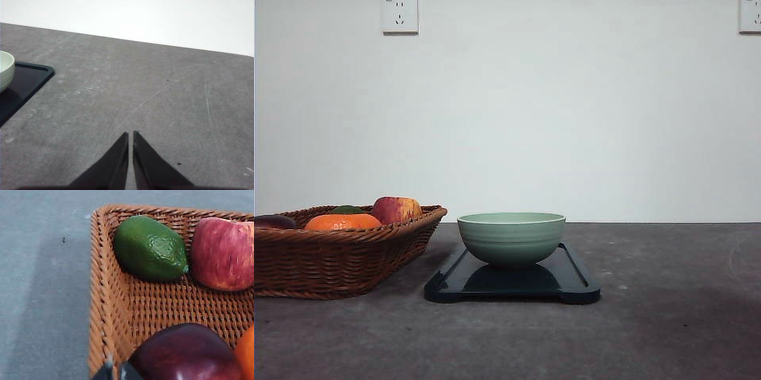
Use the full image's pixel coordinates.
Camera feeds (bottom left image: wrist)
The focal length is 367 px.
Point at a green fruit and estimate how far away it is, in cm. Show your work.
Position in the image: (150, 248)
Opposite edges: (115, 233), (187, 268)
Size in pixels = sqrt((187 - 115)^2 + (268 - 233)^2) = 80 px
Physical size: about 8.0 cm
Depth = focal length * physical size / size in pixels = 367 * 8.0 / 80 = 36.7 cm
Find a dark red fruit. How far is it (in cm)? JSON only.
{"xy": [190, 371], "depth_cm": 19.7}
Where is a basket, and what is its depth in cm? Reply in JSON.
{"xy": [105, 328], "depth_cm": 22.3}
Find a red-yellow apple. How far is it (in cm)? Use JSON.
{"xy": [229, 253], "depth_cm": 33.0}
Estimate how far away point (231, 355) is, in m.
0.214
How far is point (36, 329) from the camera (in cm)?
31.8
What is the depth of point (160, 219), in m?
0.405
